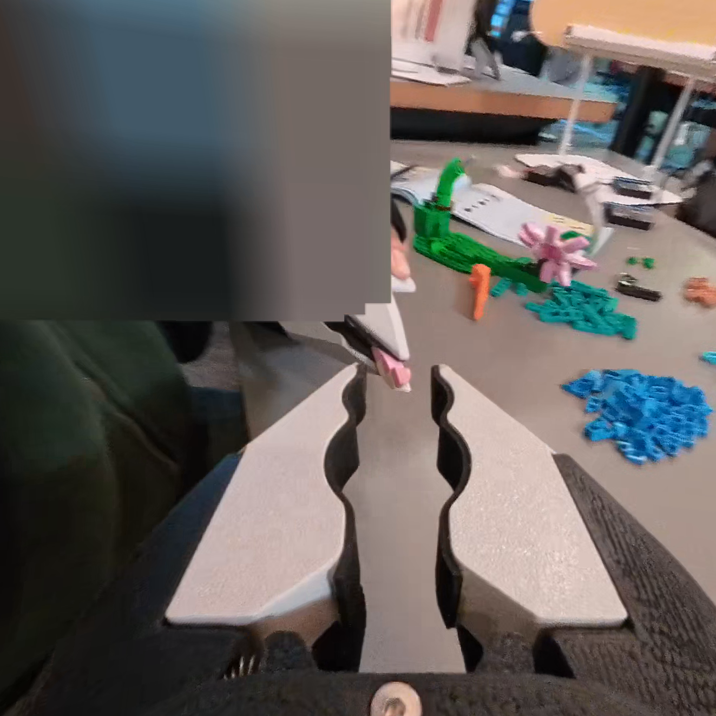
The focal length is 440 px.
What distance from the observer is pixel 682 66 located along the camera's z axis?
0.554m

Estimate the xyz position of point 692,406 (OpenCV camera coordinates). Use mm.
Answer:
(214, 32, 255)

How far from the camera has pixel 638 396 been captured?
25.7 centimetres

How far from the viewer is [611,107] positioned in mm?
841

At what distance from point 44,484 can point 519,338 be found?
0.289m

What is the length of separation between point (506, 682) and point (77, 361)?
242 millimetres

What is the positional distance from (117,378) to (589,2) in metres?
0.751

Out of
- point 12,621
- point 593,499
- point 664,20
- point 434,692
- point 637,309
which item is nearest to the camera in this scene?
point 434,692

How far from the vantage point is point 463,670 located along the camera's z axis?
144 mm

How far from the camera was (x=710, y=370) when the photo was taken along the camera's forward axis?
299 millimetres

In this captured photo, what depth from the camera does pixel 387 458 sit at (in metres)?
0.224

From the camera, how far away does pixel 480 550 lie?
6.8 centimetres

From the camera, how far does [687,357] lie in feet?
1.028

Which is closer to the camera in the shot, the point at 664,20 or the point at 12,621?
the point at 12,621

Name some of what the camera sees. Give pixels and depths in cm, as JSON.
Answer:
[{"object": "open instruction booklet", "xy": [499, 209], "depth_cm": 52.6}, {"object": "pink flower", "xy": [555, 251], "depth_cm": 33.1}, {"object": "green lego build", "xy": [465, 248], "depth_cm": 41.1}]

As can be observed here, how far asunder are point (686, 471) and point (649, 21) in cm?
63.2

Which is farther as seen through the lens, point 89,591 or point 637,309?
point 637,309

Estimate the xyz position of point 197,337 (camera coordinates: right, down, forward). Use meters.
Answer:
(-0.124, -0.012, 0.365)
